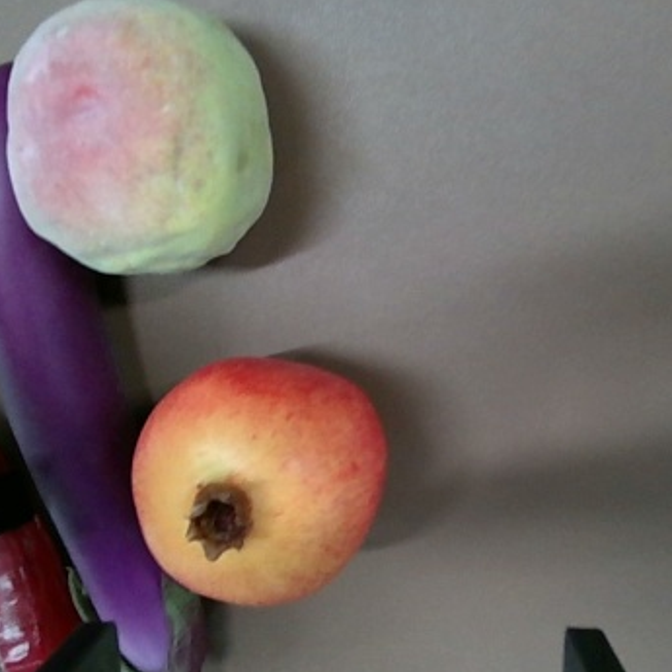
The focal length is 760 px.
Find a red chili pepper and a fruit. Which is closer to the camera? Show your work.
Red chili pepper: pixel (28, 598), depth ≈ 27.9 cm
Fruit: pixel (261, 452), depth ≈ 20.9 cm
Depths: 20.9 < 27.9
Closer to the camera: fruit
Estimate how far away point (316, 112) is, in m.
0.246
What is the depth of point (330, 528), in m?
0.216
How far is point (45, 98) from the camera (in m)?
0.194
